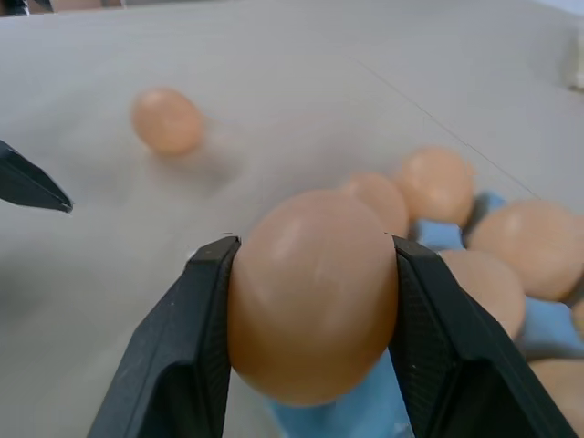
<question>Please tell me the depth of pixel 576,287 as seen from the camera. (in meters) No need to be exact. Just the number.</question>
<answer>0.15</answer>
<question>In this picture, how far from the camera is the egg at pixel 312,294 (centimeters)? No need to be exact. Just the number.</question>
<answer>7</answer>
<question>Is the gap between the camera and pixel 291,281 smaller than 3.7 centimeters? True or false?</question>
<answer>False.</answer>
